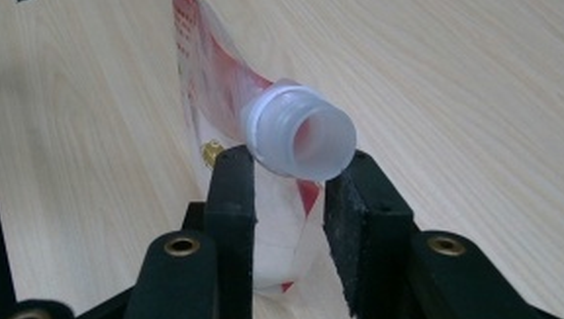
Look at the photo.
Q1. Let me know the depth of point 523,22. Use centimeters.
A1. 40.2 centimetres.

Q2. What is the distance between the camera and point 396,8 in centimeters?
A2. 41.0 centimetres.

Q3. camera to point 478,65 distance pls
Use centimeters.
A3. 37.4 centimetres.

